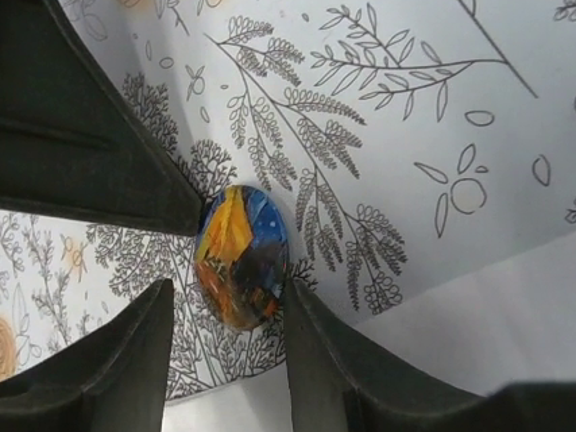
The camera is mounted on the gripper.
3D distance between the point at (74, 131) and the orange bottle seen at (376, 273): Can't see any orange bottle.
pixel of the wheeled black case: No wheeled black case in this image.
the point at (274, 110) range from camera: 0.160 m.
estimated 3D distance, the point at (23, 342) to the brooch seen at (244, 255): 0.160 m.
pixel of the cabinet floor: No cabinet floor in this image.
